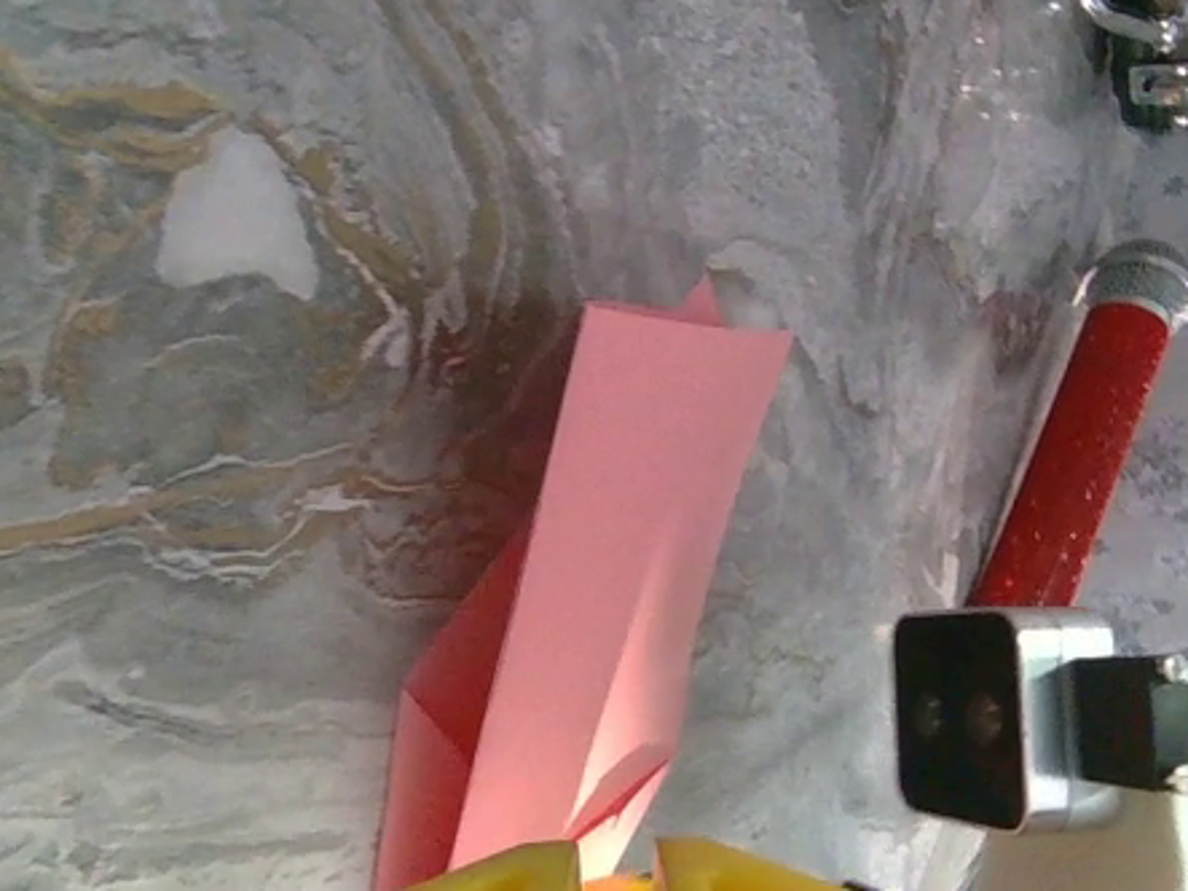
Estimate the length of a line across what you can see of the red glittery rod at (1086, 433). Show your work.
Physical size: about 3.8 cm
Edge pixels: (1046, 416), (1127, 450)
Size in pixels = sqrt((1127 - 1046)^2 + (450 - 416)^2) = 88 px
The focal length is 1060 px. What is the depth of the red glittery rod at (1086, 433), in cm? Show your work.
Distance from the camera = focal length * physical size / size in pixels = 1060 * 3.8 / 88 = 45.8 cm
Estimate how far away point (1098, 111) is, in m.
0.475
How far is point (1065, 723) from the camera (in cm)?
19.0
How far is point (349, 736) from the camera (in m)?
0.150
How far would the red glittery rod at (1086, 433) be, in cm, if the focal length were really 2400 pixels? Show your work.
Distance from the camera = focal length * physical size / size in pixels = 2400 * 3.8 / 88 = 103.6 cm
